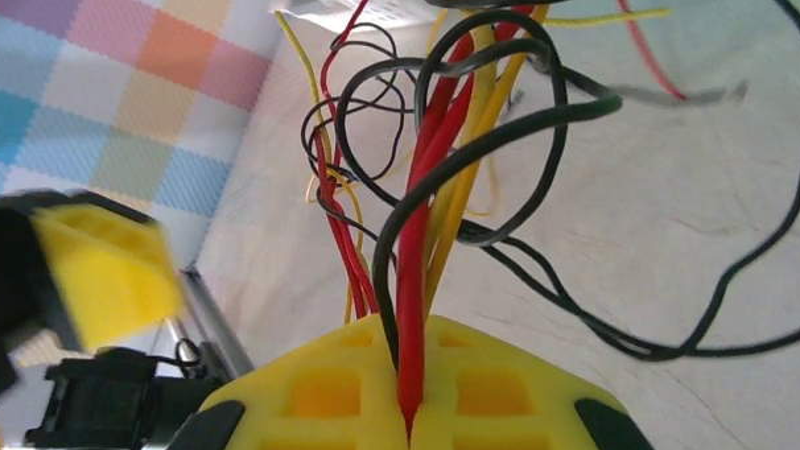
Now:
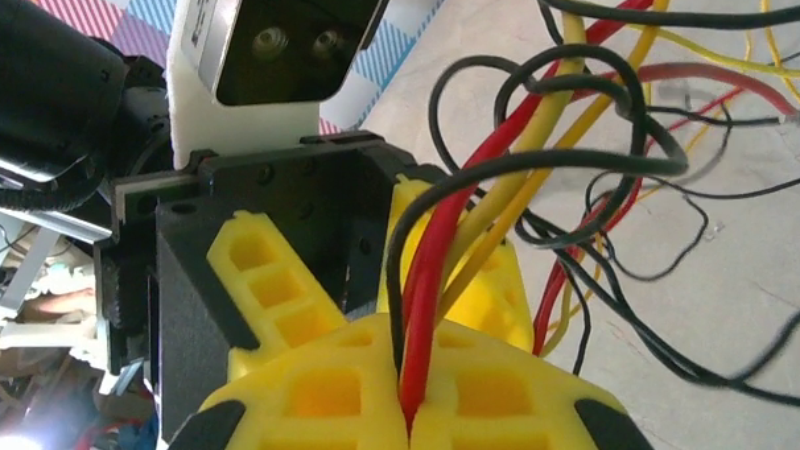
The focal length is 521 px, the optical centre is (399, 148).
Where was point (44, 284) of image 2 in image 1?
out of view
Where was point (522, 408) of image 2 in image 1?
on the gripper
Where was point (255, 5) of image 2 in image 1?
moved
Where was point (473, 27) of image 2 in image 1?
[271, 144]
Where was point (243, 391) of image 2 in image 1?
on the gripper
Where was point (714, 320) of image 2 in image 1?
hidden
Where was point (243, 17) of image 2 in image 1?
out of view
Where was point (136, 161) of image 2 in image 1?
out of view
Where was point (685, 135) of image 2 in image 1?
hidden
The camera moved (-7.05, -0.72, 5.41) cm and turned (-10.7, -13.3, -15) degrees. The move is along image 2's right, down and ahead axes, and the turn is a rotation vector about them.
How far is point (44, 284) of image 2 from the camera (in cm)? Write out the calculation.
Match in image 1: out of view, so can't triangulate
Depth by eye: about 108.6 cm
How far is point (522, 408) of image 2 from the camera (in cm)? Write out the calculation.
Match in image 1: it moves with the camera, so can't triangulate
Depth by eye: about 6.6 cm
